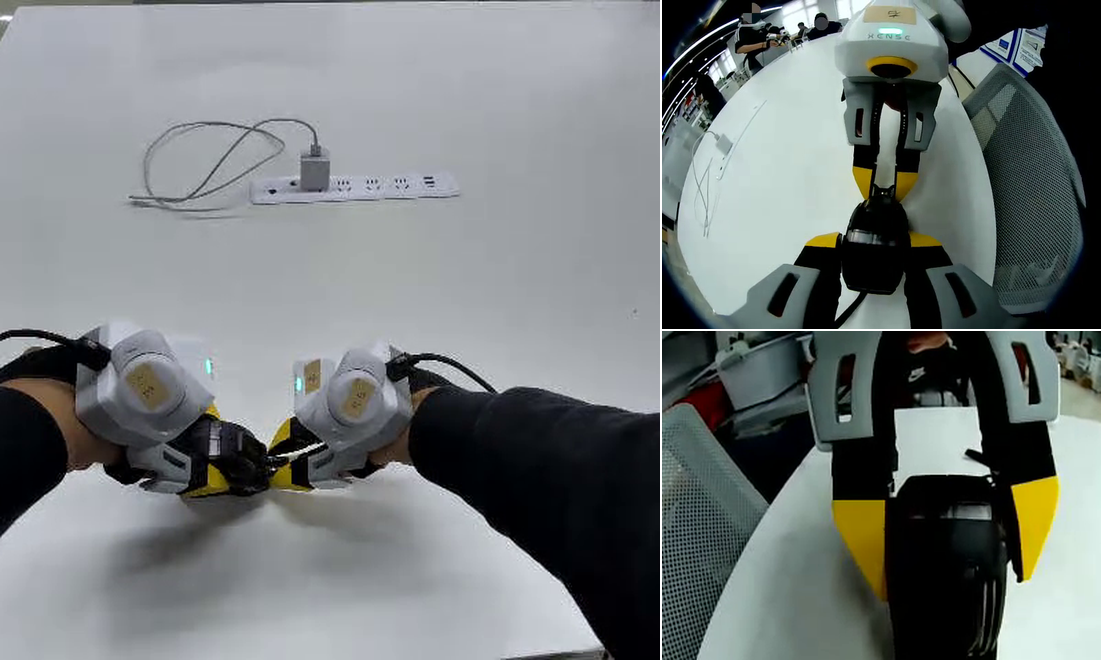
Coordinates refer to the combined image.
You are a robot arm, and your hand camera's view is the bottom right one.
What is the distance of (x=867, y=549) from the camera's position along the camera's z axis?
4.45 inches

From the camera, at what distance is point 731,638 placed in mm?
163

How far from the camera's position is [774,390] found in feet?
3.581

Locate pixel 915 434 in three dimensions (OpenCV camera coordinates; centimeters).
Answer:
(4.6, -8.8, 39.6)

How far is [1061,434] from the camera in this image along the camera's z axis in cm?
35.3

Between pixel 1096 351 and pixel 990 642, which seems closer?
pixel 990 642

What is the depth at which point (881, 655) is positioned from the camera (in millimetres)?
140

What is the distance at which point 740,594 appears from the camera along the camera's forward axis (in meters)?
0.195

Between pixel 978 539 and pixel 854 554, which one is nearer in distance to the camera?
pixel 978 539

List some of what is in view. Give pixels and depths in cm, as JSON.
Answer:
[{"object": "hair clipper", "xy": [948, 571], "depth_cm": 8.9}]

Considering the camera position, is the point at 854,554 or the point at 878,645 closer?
the point at 854,554

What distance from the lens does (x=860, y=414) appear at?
105 millimetres

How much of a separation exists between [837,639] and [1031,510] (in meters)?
0.130

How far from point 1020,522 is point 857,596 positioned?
0.387 ft

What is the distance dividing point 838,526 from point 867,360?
66 mm

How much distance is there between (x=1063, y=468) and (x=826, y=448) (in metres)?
0.273

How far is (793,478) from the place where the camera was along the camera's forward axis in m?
0.334

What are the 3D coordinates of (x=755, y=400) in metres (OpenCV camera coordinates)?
(-0.551, -0.421, 1.089)
